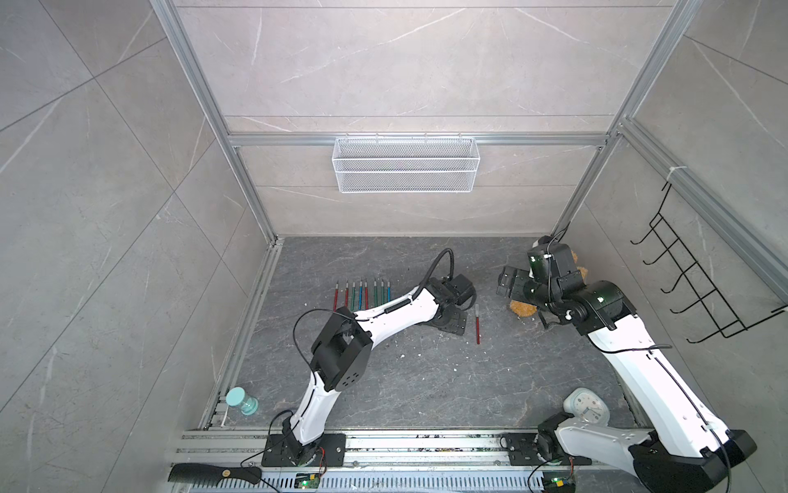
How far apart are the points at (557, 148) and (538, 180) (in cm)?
12.0
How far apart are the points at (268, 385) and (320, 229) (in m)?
0.629
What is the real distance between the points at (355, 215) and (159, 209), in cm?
62.7
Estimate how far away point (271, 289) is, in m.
1.077
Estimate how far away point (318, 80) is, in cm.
81.4
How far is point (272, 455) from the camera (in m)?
0.752
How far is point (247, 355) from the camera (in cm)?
92.3
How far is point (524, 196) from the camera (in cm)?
112.5
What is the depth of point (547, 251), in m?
0.506
